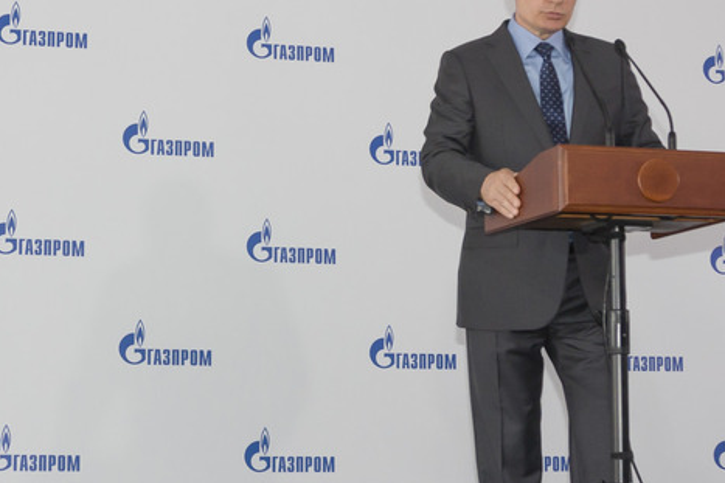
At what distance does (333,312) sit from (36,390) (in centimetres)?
111

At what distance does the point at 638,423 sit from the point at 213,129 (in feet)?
6.41

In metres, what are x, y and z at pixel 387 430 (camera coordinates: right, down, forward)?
(0.08, 0.69, 4.69)

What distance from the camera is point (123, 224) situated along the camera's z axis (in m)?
4.46

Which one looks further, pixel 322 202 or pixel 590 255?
pixel 322 202

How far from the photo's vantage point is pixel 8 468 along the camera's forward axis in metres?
4.29

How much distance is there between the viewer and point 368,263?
473cm

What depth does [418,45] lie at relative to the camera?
16.0 feet

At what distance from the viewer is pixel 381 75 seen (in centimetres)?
482

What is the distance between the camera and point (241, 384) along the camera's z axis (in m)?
4.54

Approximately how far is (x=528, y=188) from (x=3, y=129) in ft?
7.72

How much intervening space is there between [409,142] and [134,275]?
1.16 m

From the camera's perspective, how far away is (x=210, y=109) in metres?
4.60

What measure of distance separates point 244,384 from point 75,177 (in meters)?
0.96

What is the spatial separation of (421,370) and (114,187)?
4.33 feet

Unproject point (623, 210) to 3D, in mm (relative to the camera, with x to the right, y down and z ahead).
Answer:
(499, -62, 2529)

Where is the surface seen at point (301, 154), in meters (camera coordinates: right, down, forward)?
(-0.23, -0.32, 4.69)

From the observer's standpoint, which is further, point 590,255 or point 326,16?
point 326,16

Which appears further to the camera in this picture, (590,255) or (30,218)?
(30,218)

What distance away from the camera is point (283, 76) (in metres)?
4.70

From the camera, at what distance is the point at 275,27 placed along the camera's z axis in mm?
4703
